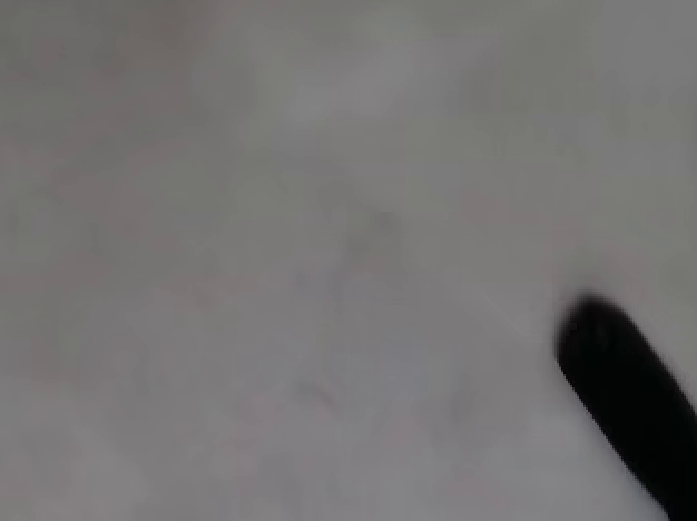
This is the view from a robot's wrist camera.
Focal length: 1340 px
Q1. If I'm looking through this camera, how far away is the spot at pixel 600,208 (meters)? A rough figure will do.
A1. 0.27 meters

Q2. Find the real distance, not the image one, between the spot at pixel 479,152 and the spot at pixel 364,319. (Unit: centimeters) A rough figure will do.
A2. 4 centimeters

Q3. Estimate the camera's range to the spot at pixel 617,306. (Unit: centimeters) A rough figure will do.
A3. 27 centimeters

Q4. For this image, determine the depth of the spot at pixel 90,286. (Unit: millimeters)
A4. 269 millimeters

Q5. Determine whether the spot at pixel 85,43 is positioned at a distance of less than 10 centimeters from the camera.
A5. no

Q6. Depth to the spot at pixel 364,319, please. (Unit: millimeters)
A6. 267 millimeters

